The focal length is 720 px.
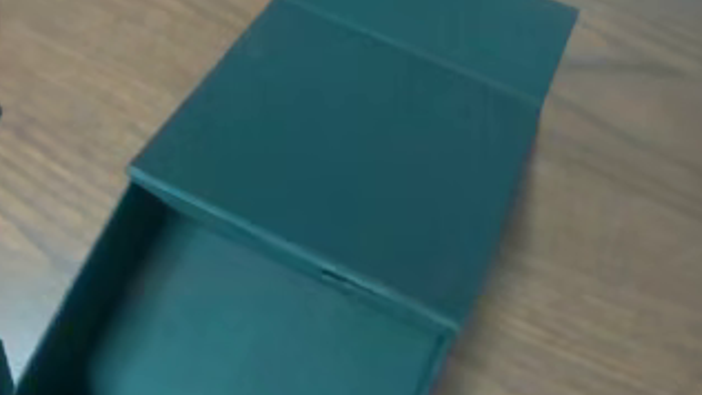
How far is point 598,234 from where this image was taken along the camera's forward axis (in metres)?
0.47

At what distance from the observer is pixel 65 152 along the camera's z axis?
0.49 meters

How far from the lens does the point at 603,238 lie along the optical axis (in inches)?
18.34

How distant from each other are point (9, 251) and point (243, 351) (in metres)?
0.17

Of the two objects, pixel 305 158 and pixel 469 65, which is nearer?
pixel 305 158

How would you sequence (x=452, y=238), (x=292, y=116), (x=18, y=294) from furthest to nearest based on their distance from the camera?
1. (x=18, y=294)
2. (x=292, y=116)
3. (x=452, y=238)

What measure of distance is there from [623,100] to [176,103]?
1.002ft

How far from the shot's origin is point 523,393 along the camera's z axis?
17.67 inches

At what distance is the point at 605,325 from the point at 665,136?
0.13 metres

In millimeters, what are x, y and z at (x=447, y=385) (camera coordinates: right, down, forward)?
(59, 113, 452)

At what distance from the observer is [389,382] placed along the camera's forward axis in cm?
45.2

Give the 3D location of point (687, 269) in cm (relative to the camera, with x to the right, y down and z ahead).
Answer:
(21.2, 4.5, 45.9)

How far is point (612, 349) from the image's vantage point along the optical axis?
1.482 ft

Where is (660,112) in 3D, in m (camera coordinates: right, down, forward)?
(0.209, -0.058, 0.481)

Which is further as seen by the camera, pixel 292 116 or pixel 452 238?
pixel 292 116

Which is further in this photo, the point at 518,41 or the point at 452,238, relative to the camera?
the point at 518,41

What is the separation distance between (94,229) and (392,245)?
0.682 feet

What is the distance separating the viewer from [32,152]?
1.616ft

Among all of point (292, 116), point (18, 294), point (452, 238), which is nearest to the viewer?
point (452, 238)

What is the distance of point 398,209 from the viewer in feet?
1.36

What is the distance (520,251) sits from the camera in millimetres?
466

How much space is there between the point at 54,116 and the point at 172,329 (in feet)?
0.56

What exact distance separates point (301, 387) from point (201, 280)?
0.09 meters
